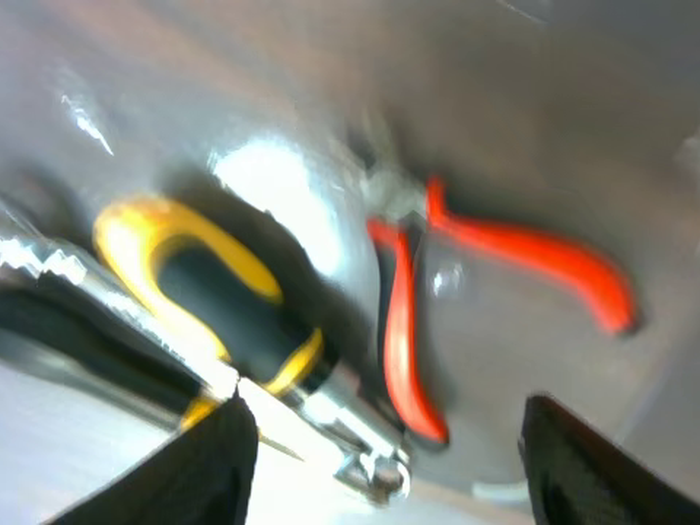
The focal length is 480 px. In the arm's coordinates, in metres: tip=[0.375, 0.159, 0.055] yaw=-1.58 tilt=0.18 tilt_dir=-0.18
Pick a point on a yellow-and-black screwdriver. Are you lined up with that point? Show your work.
Yellow-and-black screwdriver: at (209, 285)
Spot straight below the gripper: (381, 316)
Offset right in the picture: about -0.050 m
Offset up in the picture: about 0.017 m
Picture right, in the arm's axes = (cos(yaw), sin(yaw)) = (cos(-1.58), sin(-1.58)) = (-0.009, -1.000)
Picture up, in the arm's axes = (-sin(yaw), cos(yaw)) = (1.000, -0.009)
Move = offset right * picture right + offset up * picture up = -0.050 * (-0.009, -1.000) + 0.017 * (1.000, -0.009) = (0.017, 0.050) m
Target = tip + move = (0.375, 0.159) + (0.017, 0.050) = (0.392, 0.209) m
Distance to move = sqrt(0.017^2 + 0.050^2) = 0.053 m
Lined up (within 0.02 m)? 0.053 >= 0.02, so no
